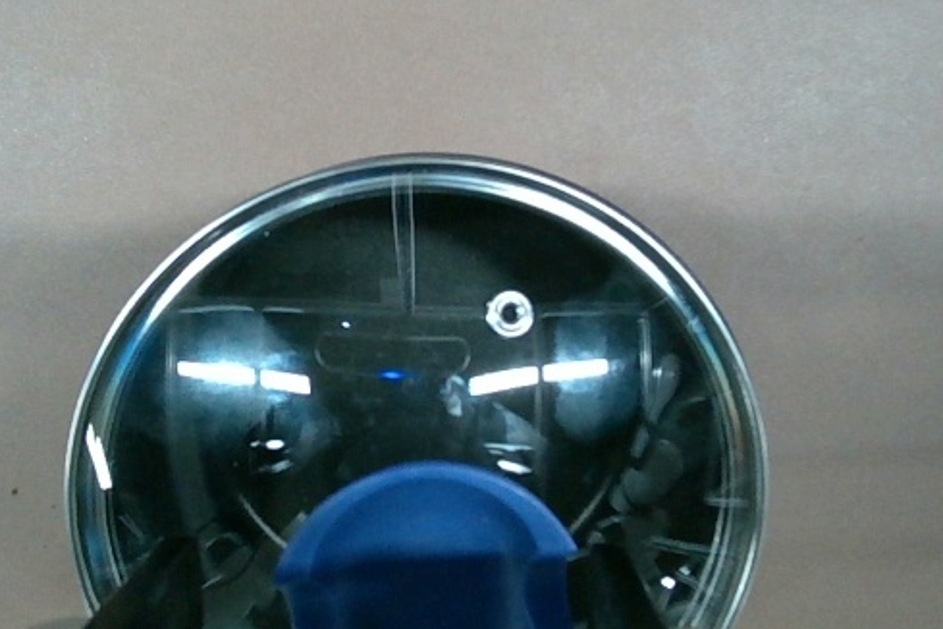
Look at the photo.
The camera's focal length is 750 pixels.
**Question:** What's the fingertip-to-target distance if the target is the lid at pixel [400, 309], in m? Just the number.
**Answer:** 0.063

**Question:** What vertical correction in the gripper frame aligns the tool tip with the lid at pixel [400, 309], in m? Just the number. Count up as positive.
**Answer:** 0.061

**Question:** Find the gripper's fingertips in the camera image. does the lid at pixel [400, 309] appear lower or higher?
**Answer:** higher

